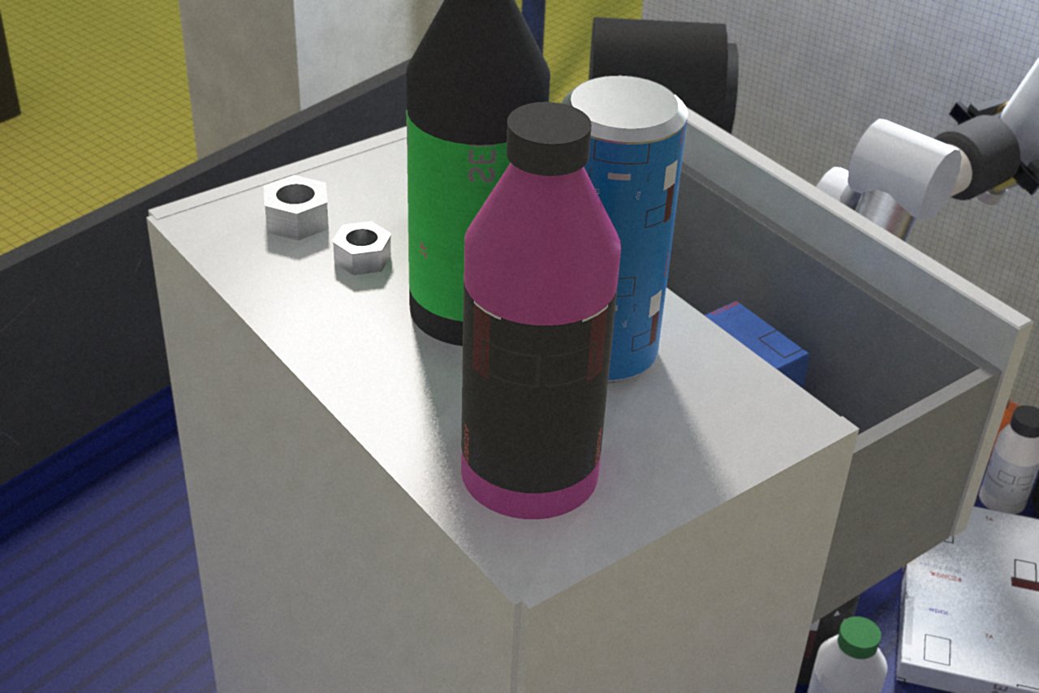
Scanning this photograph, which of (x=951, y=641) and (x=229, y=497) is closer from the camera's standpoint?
(x=229, y=497)

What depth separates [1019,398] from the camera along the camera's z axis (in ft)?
5.75

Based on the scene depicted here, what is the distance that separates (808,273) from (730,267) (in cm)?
6.7

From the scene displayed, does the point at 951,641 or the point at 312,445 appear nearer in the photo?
the point at 312,445

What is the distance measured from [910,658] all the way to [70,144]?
2.51m

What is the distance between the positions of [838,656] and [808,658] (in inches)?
2.84

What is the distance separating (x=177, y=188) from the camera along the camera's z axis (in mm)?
1323

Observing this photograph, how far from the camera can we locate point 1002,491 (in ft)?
4.31

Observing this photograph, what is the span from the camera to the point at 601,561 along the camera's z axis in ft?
1.88

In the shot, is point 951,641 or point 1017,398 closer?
point 951,641

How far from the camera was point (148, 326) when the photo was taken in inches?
54.00

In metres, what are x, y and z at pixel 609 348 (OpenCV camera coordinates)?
(0.035, 0.001, 0.559)

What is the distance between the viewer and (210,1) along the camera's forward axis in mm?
2094

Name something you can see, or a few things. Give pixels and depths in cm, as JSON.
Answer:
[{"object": "bottle", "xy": [1013, 463], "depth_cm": 129.2}]

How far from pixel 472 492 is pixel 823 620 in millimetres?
592

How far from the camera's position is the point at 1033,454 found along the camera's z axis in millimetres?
1284

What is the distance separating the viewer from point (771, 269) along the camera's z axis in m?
0.85

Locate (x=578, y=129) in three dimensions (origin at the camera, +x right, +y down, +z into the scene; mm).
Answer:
(21, -77, 505)
